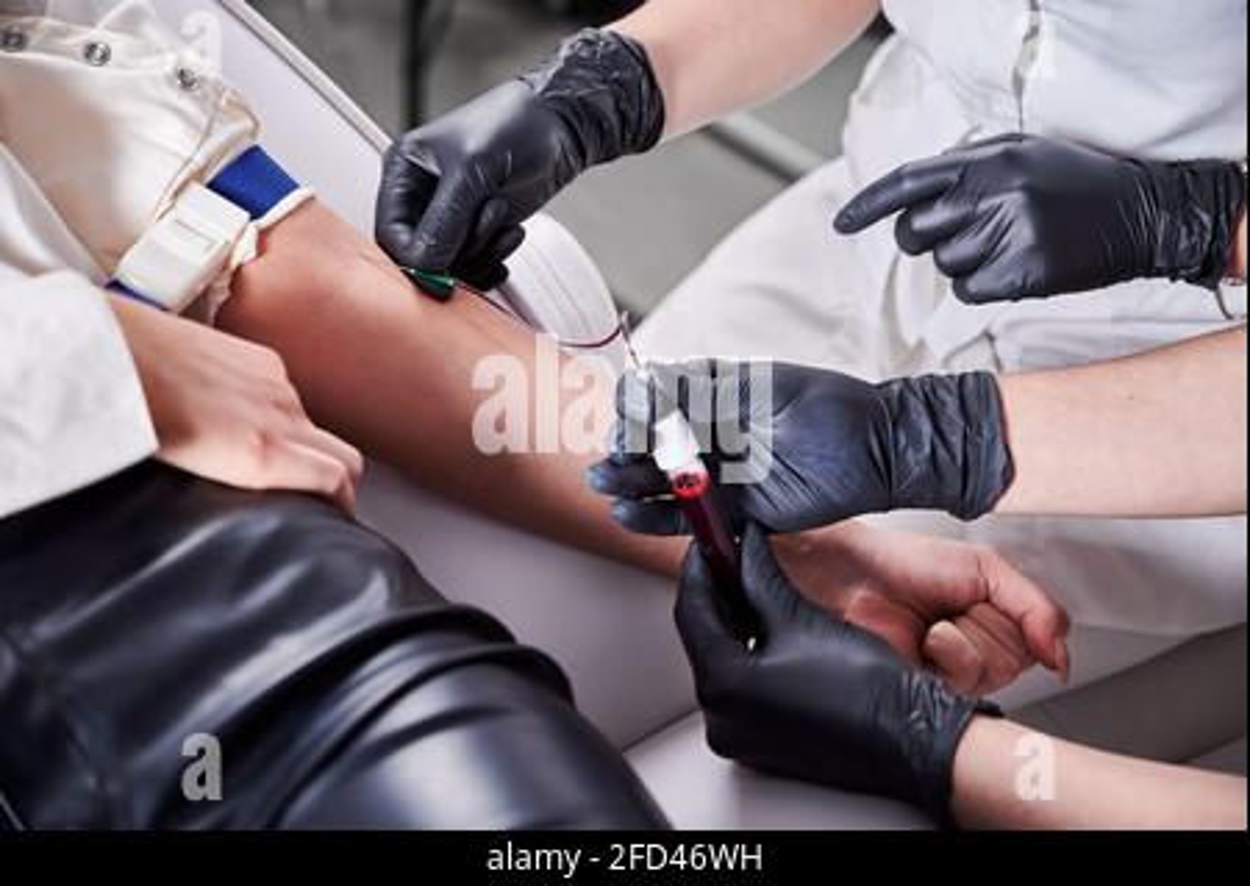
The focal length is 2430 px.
please estimate depth for the white clip on tourniquet at <184, 248>
Around 1.088 m.
Camera distance of the black nitrile glove at <812, 445>?
Around 1.100 m.
camera distance: the spot at <1159, 609> less than the spot at <154, 398>? Reply YES or NO.
NO.
depth from camera for the blood collection tube at <706, 517>
Around 1.062 m.
